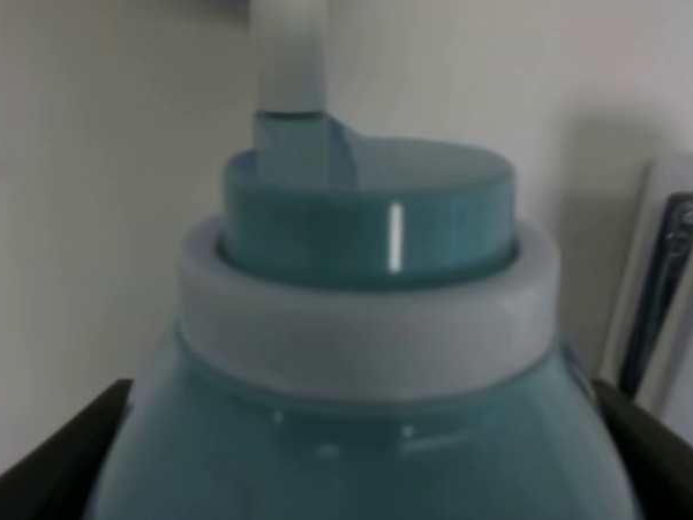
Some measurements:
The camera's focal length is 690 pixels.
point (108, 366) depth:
12 in
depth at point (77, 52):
11 in
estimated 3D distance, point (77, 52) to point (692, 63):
9 in
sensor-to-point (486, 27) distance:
10 in
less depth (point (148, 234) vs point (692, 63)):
point (692, 63)
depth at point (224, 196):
11 in
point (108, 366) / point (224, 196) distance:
4 in
